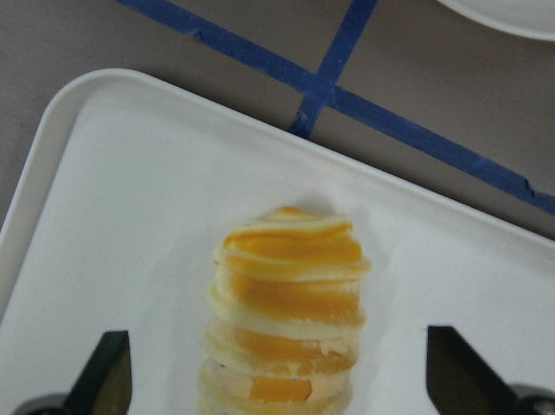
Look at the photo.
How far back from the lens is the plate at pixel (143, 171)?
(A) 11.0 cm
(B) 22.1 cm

(B) 22.1 cm

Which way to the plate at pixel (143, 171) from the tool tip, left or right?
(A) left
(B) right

(A) left

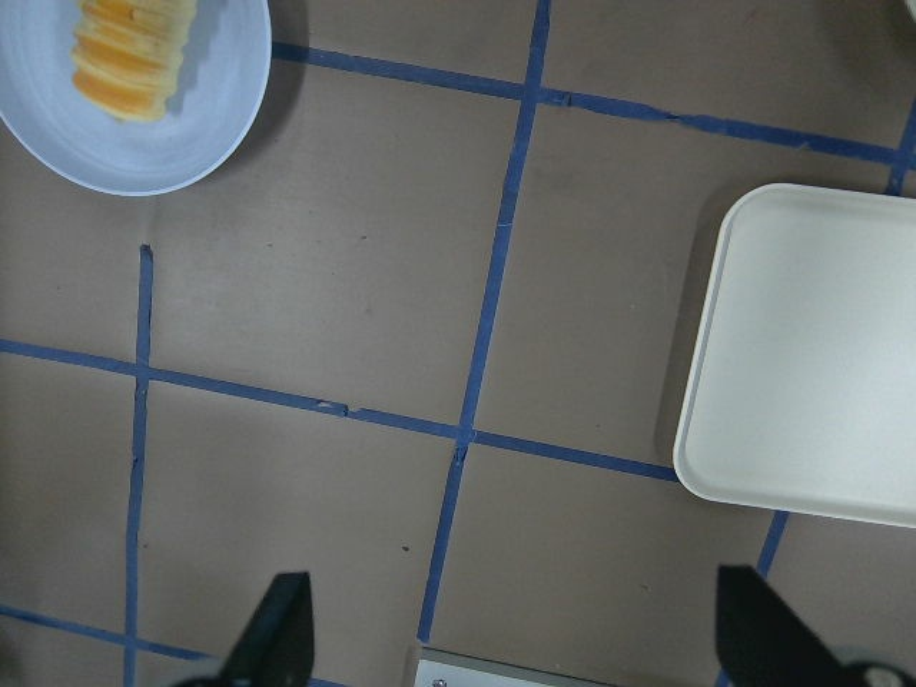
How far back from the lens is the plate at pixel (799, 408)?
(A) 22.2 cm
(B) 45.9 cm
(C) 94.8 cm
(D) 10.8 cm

(B) 45.9 cm

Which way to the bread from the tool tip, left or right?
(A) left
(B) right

(A) left

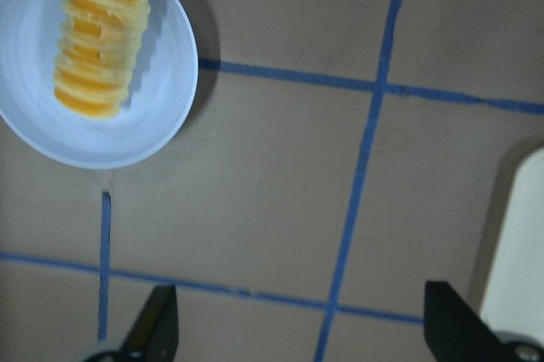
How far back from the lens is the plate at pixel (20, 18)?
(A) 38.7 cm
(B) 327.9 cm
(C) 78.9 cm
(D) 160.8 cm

(A) 38.7 cm

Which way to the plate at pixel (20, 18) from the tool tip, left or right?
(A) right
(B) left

(B) left

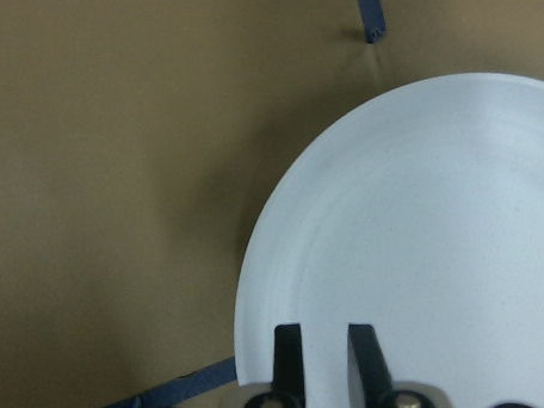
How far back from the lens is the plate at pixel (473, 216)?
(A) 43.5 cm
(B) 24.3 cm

(B) 24.3 cm

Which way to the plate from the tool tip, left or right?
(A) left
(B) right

(B) right

